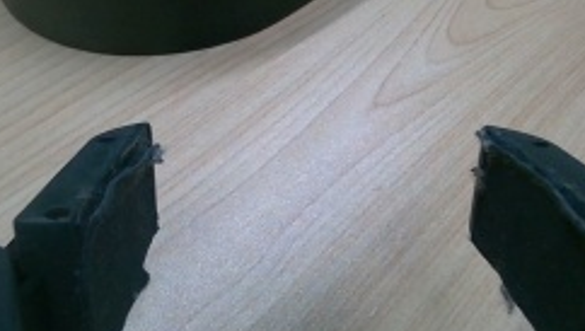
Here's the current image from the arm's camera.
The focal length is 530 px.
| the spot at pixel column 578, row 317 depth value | 2.9 in |
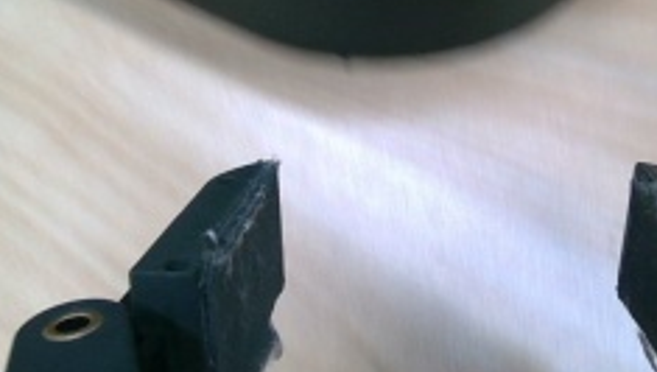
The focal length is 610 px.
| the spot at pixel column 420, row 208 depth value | 5.7 in |
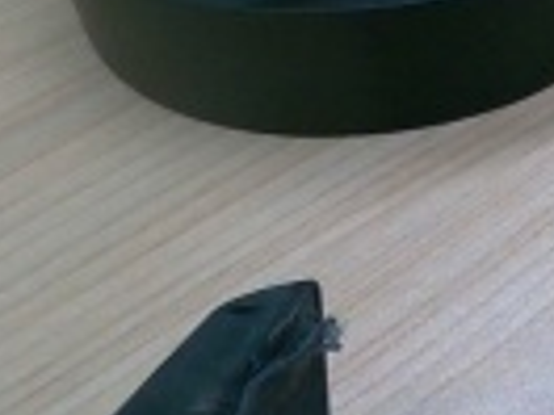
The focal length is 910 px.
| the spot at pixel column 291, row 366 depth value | 3.5 in |
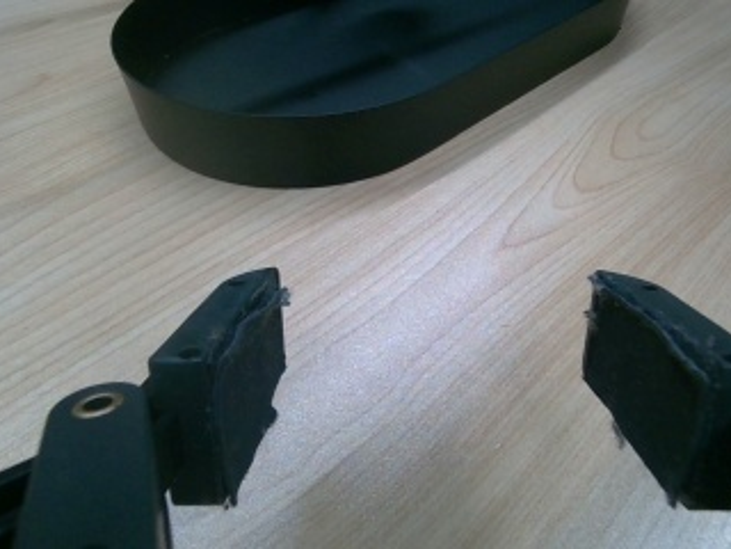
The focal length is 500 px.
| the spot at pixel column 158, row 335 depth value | 5.9 in |
